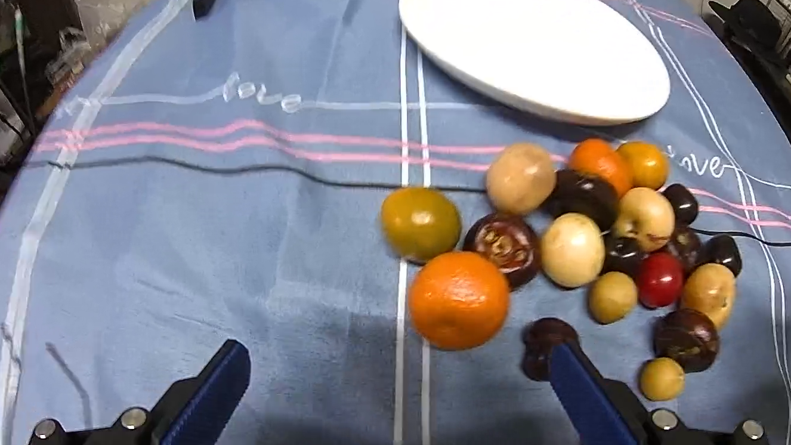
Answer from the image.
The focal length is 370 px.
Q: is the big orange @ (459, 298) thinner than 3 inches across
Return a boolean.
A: true
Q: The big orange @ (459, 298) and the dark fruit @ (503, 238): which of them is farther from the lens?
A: It's the dark fruit.
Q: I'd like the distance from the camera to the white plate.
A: The camera is 11.5 inches from the white plate.
